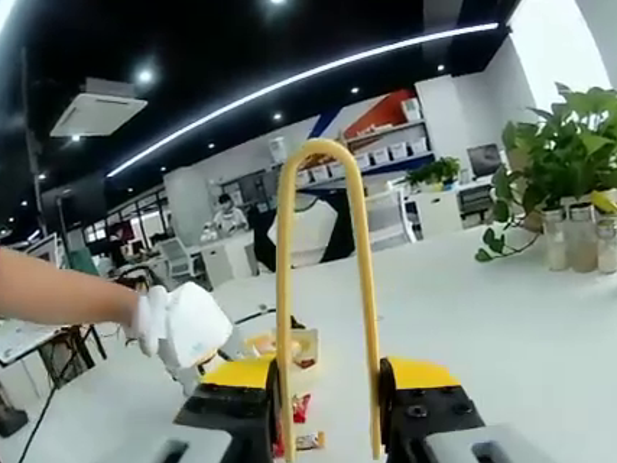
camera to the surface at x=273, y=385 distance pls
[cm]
About 9.1 cm.

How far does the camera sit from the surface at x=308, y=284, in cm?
94.6 cm, roughly.

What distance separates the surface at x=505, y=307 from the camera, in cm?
41.7 cm.

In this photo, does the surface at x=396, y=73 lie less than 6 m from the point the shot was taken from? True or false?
true

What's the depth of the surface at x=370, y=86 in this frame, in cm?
I'd say 472.2 cm.

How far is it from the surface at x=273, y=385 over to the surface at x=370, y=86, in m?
Just about 5.388 m.

